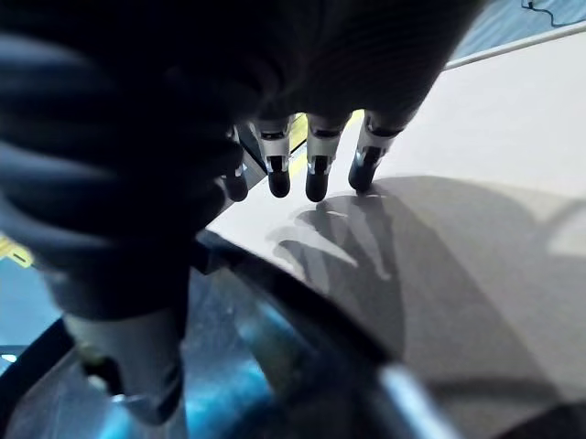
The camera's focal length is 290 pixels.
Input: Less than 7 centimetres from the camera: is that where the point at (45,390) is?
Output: no
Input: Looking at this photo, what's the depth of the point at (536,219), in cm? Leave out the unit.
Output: 10.1
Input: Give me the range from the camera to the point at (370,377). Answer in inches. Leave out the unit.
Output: 3.5
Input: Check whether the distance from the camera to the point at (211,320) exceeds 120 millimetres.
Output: yes
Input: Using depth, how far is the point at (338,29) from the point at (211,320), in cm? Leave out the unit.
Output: 13.2
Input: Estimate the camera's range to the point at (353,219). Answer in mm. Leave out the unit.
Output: 161
